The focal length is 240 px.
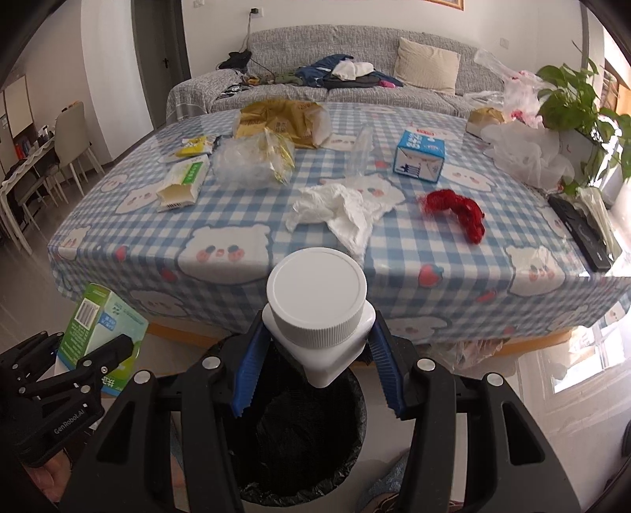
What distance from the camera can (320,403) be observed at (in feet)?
1.59

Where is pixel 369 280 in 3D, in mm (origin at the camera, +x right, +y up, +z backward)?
(41, -20, -205)

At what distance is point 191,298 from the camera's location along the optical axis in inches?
10.39

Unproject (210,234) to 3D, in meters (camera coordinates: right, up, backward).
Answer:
(-0.116, 0.024, -0.236)

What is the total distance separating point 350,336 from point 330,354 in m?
0.01

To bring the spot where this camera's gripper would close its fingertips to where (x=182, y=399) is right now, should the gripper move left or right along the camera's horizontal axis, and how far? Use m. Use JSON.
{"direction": "left", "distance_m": 0.041}

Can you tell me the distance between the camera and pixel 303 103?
1.062 ft

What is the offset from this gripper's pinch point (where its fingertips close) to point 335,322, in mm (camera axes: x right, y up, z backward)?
(3, 15, 49)

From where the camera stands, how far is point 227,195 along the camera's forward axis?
0.28 meters

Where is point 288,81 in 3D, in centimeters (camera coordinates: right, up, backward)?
(-19.9, 103.1, -115.5)

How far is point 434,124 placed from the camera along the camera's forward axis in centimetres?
48.4

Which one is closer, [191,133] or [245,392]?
[245,392]

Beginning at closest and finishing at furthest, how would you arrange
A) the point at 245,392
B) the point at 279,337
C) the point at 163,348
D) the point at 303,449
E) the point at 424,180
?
the point at 245,392 → the point at 279,337 → the point at 424,180 → the point at 303,449 → the point at 163,348

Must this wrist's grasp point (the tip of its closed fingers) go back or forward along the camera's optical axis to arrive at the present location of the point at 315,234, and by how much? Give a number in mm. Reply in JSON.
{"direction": "forward", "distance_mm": 101}

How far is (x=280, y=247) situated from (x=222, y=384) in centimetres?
16.3

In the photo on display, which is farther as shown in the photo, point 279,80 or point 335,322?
point 279,80

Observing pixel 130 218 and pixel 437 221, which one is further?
pixel 130 218

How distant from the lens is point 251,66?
128.4cm

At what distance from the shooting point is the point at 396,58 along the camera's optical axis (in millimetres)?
1176

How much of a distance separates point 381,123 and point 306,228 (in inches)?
14.66

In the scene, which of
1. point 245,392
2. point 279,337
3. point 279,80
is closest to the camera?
point 245,392

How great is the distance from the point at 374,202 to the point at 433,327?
166 millimetres

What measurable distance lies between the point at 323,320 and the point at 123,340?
15.8cm

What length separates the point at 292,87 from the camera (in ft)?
3.41

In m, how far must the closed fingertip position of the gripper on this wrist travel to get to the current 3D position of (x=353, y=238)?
0.09

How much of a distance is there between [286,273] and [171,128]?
2.584 ft

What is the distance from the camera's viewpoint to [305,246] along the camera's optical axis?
0.22 meters
